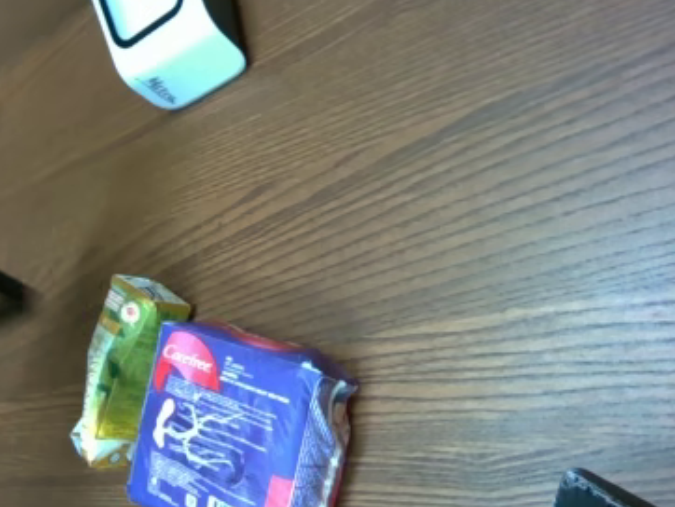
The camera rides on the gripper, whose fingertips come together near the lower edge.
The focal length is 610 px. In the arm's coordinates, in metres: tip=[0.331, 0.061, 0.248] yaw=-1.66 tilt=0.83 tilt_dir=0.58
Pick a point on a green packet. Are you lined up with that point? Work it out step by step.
Green packet: pixel (142, 302)
Going straight down, the gripper lands at: (544, 427)
Error right in the picture ≈ -0.249 m
Error up in the picture ≈ 0.079 m
Picture right, in the arm's axes = (cos(yaw), sin(yaw)) = (cos(-1.66), sin(-1.66)) = (-0.089, -0.996)
Picture up, in the arm's axes = (-sin(yaw), cos(yaw)) = (0.996, -0.089)
Move = error right * picture right + error up * picture up = -0.249 * (-0.089, -0.996) + 0.079 * (0.996, -0.089) = (0.101, 0.241) m
Target = tip + move = (0.331, 0.061) + (0.101, 0.241) = (0.432, 0.302) m
Distance to move = sqrt(0.101^2 + 0.241^2) = 0.261 m
Lined up (within 0.02 m)? 0.261 >= 0.02, so no
